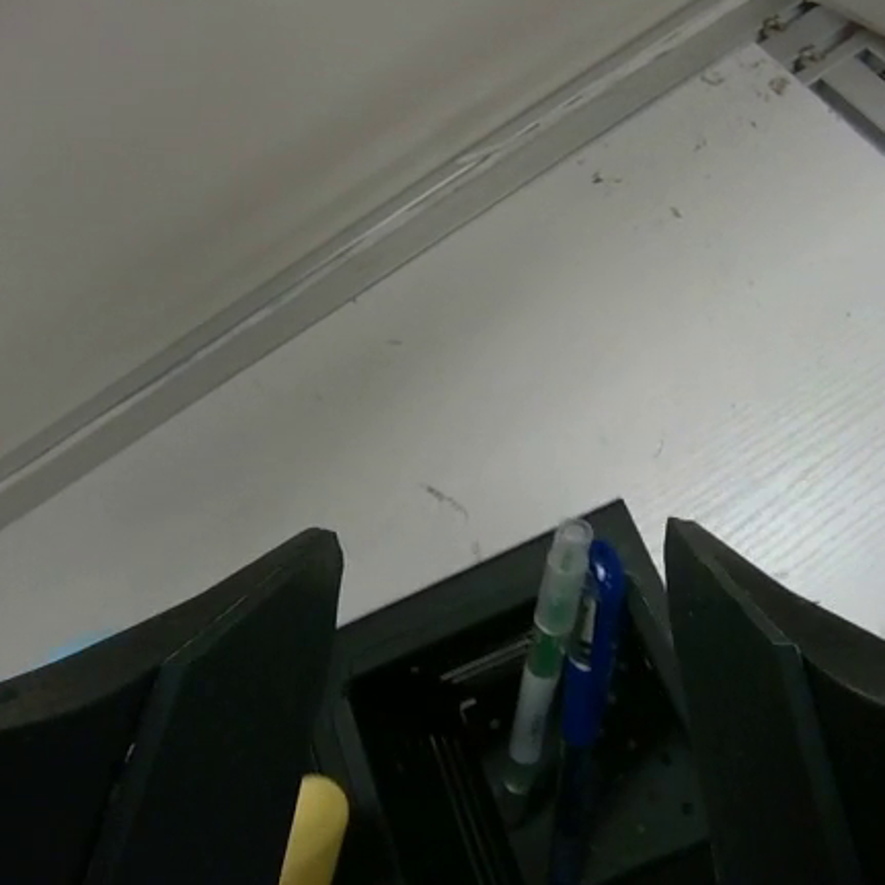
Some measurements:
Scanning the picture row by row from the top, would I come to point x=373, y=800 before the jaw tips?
no
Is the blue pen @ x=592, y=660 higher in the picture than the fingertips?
no
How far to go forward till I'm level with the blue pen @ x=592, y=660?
0.006 m
